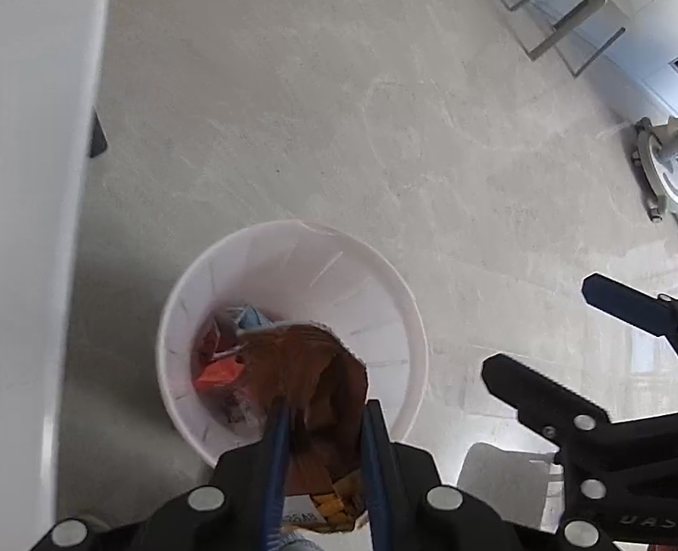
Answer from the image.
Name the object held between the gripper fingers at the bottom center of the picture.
A brown wrapper or packet.

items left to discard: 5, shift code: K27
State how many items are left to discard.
There are 5 items left to discard.

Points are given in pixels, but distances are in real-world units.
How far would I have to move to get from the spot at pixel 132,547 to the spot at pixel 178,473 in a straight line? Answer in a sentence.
I'd say 32.3 inches.

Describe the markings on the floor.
The grey floor has faint, lighter streaks and mottling, a bit like stone.

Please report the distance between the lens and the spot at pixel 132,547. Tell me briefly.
Somewhere near 2.6 inches.

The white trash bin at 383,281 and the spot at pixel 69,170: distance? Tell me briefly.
Around 13.2 inches, point to point.

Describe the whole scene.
A robot gripper holds a crumpled brown packet over a round, pale bin that already has some red and blue litter inside. The bin stands on a grey floor beside a white surface on the left. Part of a second black gripper shows on the right, with furniture legs and a wheeled base in the upper right.

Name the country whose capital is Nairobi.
Nairobi is the capital of Kenya.

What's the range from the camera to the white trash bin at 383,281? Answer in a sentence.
Its depth is about 17.4 inches.

